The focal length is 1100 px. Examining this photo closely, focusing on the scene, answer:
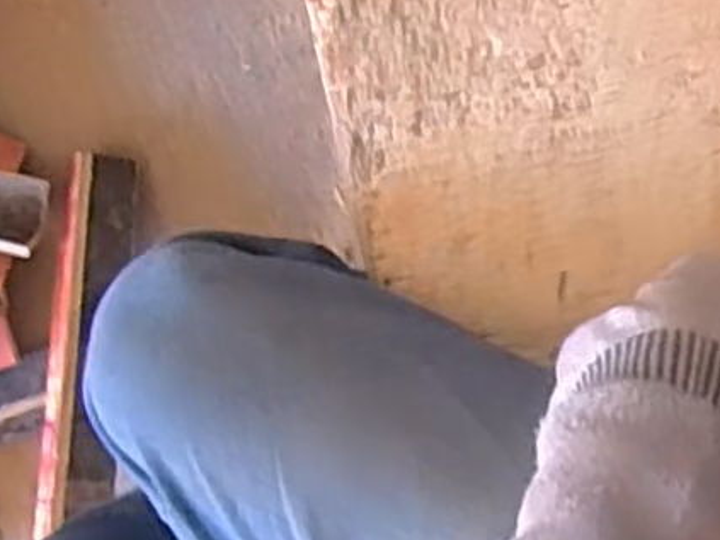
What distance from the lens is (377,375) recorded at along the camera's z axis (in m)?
0.41

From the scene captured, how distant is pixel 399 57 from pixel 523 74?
5.2 centimetres

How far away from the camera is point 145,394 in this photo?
43.6cm

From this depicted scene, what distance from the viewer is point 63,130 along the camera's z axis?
1.11 meters

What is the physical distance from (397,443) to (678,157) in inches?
6.46

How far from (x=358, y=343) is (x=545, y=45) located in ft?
0.47

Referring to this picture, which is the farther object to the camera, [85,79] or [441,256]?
[85,79]

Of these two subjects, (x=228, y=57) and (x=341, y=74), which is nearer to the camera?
(x=341, y=74)

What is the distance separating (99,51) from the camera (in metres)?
1.09

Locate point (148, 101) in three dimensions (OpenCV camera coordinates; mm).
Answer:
(-213, -171, 1101)

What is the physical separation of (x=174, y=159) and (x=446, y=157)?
686 mm

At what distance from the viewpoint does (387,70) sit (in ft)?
1.49

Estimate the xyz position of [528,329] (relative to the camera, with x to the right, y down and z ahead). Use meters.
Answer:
(0.070, 0.025, 0.462)

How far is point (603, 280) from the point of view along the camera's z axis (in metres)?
0.46

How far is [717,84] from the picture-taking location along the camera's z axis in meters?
0.44

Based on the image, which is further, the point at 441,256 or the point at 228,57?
the point at 228,57

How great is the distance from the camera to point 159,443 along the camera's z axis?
0.43 m

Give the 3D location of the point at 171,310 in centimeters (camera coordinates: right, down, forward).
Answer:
(-7.5, 1.6, 43.7)

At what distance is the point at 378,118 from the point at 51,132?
0.73m

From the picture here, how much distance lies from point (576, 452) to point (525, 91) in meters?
0.19

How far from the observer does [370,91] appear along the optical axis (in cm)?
45.4
